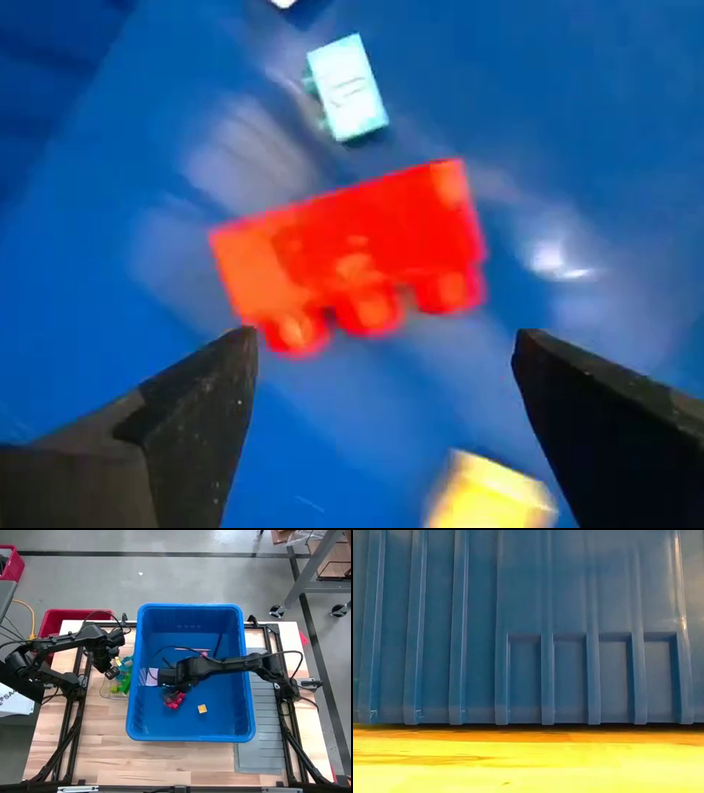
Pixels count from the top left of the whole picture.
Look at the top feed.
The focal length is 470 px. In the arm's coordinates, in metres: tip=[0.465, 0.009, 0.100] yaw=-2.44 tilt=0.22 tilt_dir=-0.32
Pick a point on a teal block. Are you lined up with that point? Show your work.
Teal block: at (346, 88)
Going straight down, the gripper lands at: (394, 281)
Offset right in the image ≈ -0.021 m
Offset up in the image ≈ 0.074 m
Image right, in the arm's axes = (cos(yaw), sin(yaw)) = (cos(-2.44), sin(-2.44)) = (-0.764, -0.645)
Image up, in the arm's axes = (-sin(yaw), cos(yaw)) = (0.645, -0.764)
Move = offset right * image right + offset up * image up = -0.021 * (-0.764, -0.645) + 0.074 * (0.645, -0.764) = (0.064, -0.043) m
Target = tip + move = (0.465, 0.009) + (0.064, -0.043) = (0.529, -0.034) m
Length of the move = sqrt(0.064^2 + (-0.043)^2) = 0.077 m
Lined up (within 0.02 m)? 0.077 >= 0.02, so no
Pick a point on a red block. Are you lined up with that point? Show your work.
Red block: at (351, 255)
Going straight down, the gripper lands at: (394, 281)
Offset right in the image ≈ -0.016 m
Offset up in the image ≈ 0.010 m
Image right, in the arm's axes = (cos(yaw), sin(yaw)) = (cos(-2.44), sin(-2.44)) = (-0.764, -0.645)
Image up, in the arm's axes = (-sin(yaw), cos(yaw)) = (0.645, -0.764)
Move = offset right * image right + offset up * image up = -0.016 * (-0.764, -0.645) + 0.010 * (0.645, -0.764) = (0.019, 0.003) m
Target = tip + move = (0.465, 0.009) + (0.019, 0.003) = (0.484, 0.012) m
Length of the move = sqrt(0.019^2 + 0.003^2) = 0.019 m
Lined up (within 0.02 m)? 0.019 < 0.02, so yes
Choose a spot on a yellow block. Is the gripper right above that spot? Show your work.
Yellow block: at (490, 491)
Going straight down, the gripper lands at: (394, 281)
Offset right in the image ≈ 0.045 m
Offset up in the image ≈ -0.097 m
Image right, in the arm's axes = (cos(yaw), sin(yaw)) = (cos(-2.44), sin(-2.44)) = (-0.764, -0.645)
Image up, in the arm's axes = (-sin(yaw), cos(yaw)) = (0.645, -0.764)
Move = offset right * image right + offset up * image up = 0.045 * (-0.764, -0.645) + (-0.097) * (0.645, -0.764) = (-0.097, 0.045) m
Target = tip + move = (0.465, 0.009) + (-0.097, 0.045) = (0.368, 0.054) m
Length of the move = sqrt((-0.097)^2 + 0.045^2) = 0.107 m
Lined up (within 0.02 m)? 0.107 >= 0.02, so no
